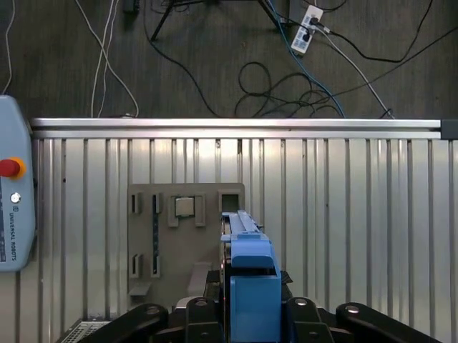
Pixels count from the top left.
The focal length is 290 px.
If the image were rotated 180 degrees, which side would the pendant at (14, 201) be on, left or right? Right.
In a horizontally flipped copy of this photo, which side of the small silver chip at (184, 207) would the pendant at (14, 201) be on: left or right? Right.
If the disk at (252, 261) and the small silver chip at (184, 207) swapped places, would the disk at (252, 261) look bigger to the camera afterward? No.
Which of the disk at (252, 261) or the small silver chip at (184, 207) could the wrist camera touch with a longer straight move? The small silver chip.
